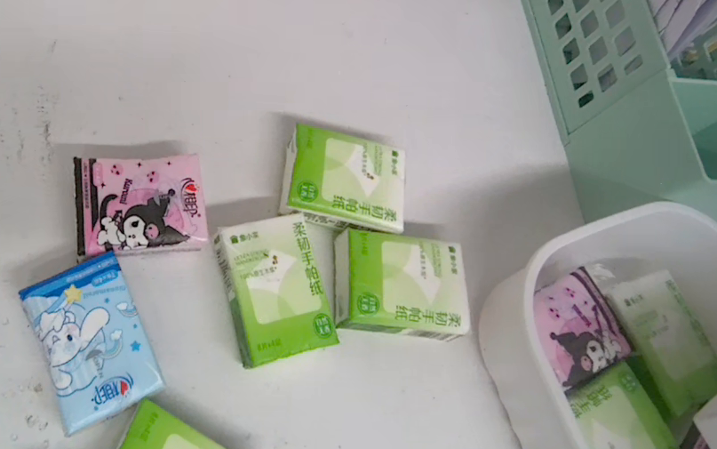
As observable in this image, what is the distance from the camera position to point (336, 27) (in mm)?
445

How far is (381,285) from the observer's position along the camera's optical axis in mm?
359

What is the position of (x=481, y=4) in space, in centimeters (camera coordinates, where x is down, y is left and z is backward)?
(-16.8, -9.3, -50.8)

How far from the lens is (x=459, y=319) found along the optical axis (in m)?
0.373

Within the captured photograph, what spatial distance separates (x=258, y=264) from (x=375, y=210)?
0.269ft

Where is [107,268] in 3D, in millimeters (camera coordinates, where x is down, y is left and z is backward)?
(23, 135, -302)

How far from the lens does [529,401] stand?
0.367m

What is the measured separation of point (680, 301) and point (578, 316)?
78 millimetres

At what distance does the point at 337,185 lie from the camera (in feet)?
1.211

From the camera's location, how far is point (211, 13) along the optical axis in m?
0.407

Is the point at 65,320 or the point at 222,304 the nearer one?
the point at 65,320

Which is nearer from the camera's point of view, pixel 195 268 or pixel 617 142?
pixel 195 268

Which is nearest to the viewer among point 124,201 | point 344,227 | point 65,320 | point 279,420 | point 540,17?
point 65,320

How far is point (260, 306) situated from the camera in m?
0.327

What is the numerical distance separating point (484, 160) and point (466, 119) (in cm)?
3.1

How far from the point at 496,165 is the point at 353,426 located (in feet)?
0.671

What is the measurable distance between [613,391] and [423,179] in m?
0.158

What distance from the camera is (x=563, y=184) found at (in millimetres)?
477

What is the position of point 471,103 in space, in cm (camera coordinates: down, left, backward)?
(-8.5, -7.8, -47.0)

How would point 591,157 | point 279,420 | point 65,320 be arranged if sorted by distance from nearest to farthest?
point 65,320 → point 279,420 → point 591,157

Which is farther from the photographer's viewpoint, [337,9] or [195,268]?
[337,9]

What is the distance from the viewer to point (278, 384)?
348 millimetres

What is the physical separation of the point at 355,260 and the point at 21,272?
19.2cm
